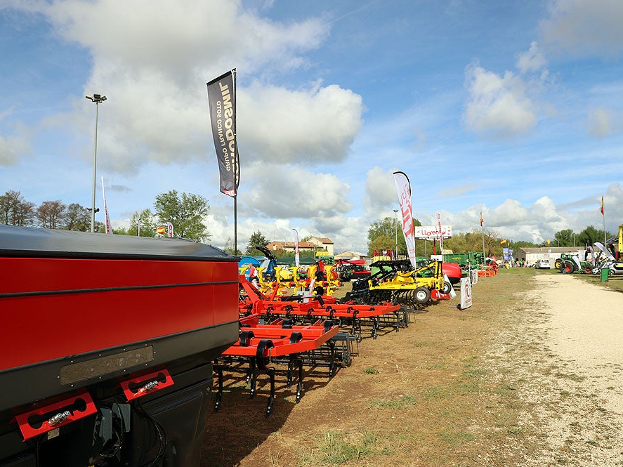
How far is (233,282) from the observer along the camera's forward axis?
308 centimetres

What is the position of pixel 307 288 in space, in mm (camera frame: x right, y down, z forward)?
(-170, 2053, 14838)

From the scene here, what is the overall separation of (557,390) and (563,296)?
13.2m

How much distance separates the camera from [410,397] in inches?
206

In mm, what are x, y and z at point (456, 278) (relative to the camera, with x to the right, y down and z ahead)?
(6977, 2176, 19397)

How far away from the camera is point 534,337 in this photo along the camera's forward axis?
29.2 ft

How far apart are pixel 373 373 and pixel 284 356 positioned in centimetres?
179

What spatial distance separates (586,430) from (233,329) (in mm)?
3843

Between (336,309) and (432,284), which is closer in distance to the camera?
(336,309)

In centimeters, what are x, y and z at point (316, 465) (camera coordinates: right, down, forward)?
(4, 208, 356)

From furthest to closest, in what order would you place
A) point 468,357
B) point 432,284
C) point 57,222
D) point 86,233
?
1. point 57,222
2. point 432,284
3. point 468,357
4. point 86,233

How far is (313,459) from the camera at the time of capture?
144 inches

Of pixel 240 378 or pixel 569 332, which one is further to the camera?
pixel 569 332

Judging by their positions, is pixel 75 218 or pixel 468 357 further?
pixel 75 218

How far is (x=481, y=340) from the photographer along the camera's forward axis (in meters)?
8.66

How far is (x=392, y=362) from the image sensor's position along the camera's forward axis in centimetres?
713

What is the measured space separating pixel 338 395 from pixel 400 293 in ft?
29.3

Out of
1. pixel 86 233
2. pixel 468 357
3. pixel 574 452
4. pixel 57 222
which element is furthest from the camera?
pixel 57 222

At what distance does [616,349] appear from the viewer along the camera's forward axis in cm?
755

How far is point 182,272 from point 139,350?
551 mm

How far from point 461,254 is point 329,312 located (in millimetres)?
25624

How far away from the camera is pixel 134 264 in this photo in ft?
7.46

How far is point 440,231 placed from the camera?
21.4 metres
